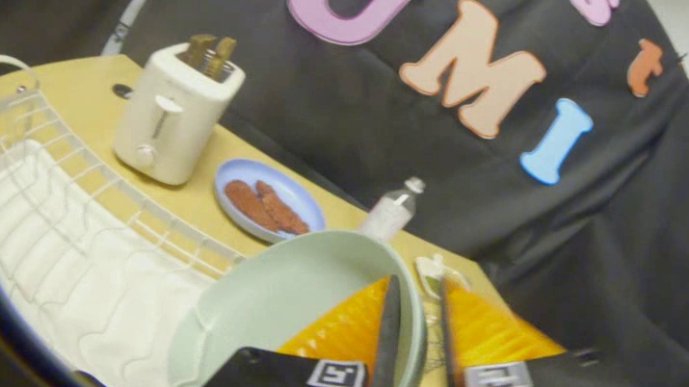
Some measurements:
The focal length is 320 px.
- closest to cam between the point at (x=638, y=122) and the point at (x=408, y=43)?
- the point at (x=408, y=43)
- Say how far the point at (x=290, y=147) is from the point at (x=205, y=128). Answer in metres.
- 0.395 metres
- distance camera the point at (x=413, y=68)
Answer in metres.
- 0.702 metres
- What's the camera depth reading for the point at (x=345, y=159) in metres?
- 0.801 metres
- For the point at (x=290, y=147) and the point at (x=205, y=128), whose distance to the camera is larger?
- the point at (x=290, y=147)
